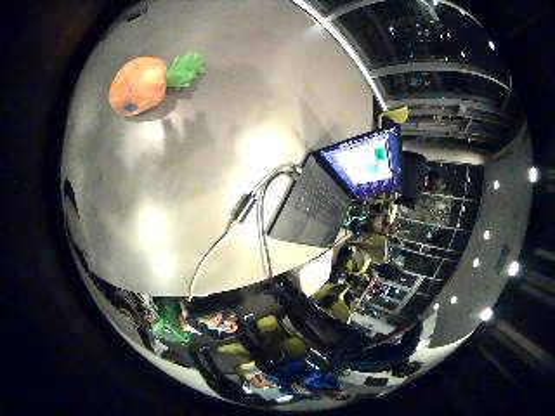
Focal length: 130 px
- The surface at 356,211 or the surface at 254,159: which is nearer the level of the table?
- the surface at 254,159
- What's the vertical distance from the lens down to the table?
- ~25.9 cm
